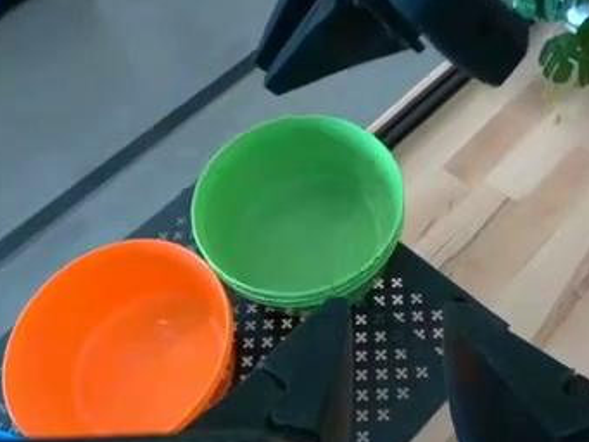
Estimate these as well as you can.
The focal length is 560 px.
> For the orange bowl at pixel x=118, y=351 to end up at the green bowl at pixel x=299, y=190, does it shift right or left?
right
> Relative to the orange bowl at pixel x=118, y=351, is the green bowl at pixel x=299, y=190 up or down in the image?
up
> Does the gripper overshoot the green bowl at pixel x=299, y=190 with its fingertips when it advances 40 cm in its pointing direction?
yes
